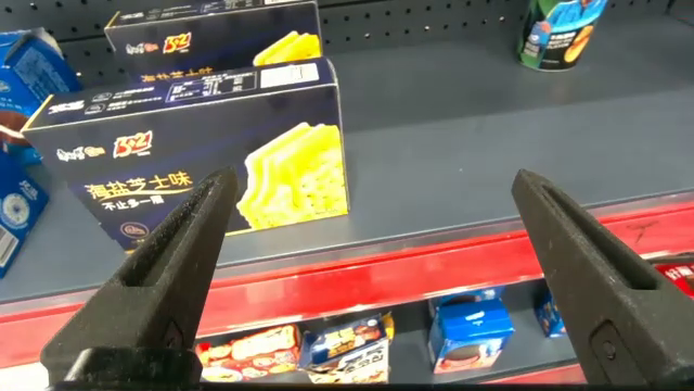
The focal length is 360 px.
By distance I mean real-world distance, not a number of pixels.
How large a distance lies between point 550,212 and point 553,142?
0.715ft

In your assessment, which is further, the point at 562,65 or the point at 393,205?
the point at 562,65

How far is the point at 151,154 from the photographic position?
0.620ft

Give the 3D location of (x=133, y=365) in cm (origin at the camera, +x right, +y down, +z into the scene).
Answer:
(-3.7, 2.9, 6.1)

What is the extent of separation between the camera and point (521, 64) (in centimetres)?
38.3

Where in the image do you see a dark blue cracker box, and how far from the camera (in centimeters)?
[206, 152], 19.2 centimeters

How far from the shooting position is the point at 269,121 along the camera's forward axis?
0.605 feet

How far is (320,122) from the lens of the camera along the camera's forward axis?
188 millimetres

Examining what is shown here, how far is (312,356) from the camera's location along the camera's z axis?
45.2 cm

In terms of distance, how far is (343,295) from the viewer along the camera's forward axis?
218mm

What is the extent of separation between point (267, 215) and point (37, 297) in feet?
0.46

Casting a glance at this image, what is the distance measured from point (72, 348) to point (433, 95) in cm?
33.4

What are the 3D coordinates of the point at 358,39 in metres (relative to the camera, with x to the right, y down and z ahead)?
(0.014, -0.187, 0.414)

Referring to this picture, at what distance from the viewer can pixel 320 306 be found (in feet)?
0.73

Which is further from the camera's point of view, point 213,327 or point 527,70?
point 527,70

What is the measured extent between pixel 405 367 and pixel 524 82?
435 mm

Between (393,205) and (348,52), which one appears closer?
(393,205)

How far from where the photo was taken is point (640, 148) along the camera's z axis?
0.28 m
